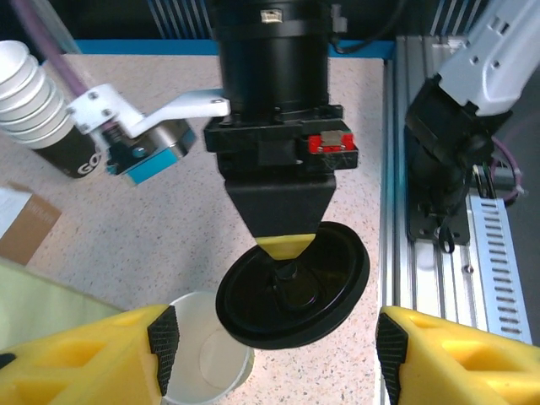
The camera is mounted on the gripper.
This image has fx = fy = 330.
Along the camera axes (x right, y down, z forward), how far is the cup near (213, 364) from the camera in each direction? Give signed values in centimetres. -> -6.2, 17.7, 35.5
What translation vector, in centimetres, points from the camera to the round black plastic lid? Axes: x right, y down, z forward. -> 0.3, 6.0, 19.2
